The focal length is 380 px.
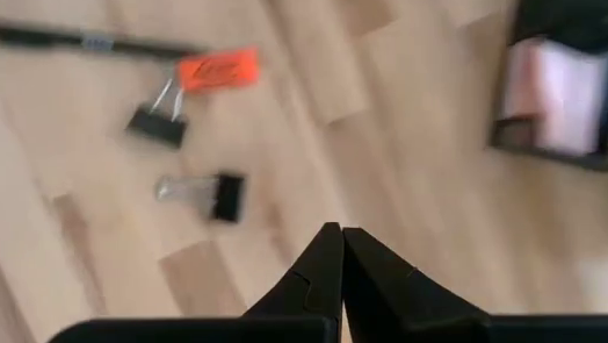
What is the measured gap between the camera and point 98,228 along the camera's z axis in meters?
0.243

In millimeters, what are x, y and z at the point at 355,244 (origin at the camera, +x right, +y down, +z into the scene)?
(12, 17, 88)

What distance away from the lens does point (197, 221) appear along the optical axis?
25.3cm

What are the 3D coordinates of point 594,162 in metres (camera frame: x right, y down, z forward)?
(0.217, -0.007, 0.275)

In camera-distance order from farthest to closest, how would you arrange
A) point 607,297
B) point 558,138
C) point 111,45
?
point 607,297, point 558,138, point 111,45

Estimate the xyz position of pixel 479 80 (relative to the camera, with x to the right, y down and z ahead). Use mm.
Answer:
(131, -68, 278)

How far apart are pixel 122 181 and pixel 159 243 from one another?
1.84 inches

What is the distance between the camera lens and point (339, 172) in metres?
0.266

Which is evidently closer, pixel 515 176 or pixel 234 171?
pixel 234 171

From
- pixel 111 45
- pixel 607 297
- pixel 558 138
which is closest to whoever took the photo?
pixel 111 45

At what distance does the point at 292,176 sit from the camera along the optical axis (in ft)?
0.856

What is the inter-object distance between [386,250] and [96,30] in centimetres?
24.0

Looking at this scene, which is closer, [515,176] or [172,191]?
[172,191]

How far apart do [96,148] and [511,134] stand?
0.287 meters

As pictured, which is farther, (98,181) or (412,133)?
(412,133)

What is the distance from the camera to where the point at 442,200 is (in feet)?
0.918

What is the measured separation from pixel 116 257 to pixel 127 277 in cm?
1.5

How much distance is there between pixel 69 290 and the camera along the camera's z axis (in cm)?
24.3

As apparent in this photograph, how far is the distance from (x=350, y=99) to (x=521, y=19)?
147mm

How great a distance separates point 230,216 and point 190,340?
0.219 m

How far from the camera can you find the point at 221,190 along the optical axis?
25.1cm

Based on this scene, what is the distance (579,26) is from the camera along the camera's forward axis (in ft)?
0.902

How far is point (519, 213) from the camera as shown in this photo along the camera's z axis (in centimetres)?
29.1
